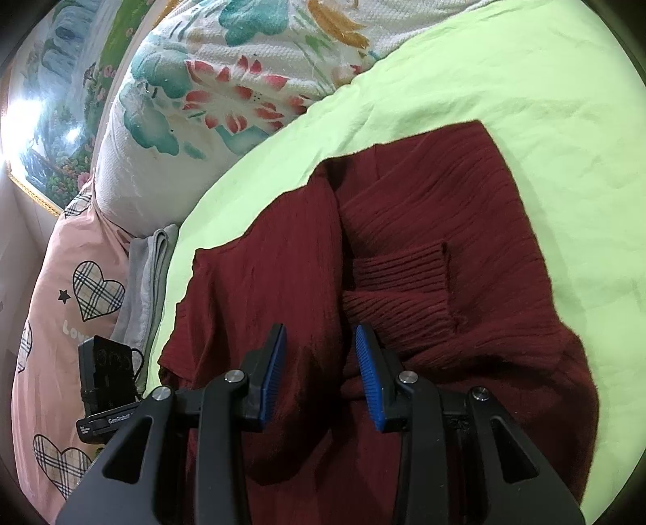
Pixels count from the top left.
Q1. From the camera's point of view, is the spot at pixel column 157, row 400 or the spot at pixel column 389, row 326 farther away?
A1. the spot at pixel column 389, row 326

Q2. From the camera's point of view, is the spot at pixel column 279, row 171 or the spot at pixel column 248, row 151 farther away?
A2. the spot at pixel column 248, row 151

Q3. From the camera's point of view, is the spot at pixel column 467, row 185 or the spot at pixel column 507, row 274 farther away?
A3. the spot at pixel column 467, row 185

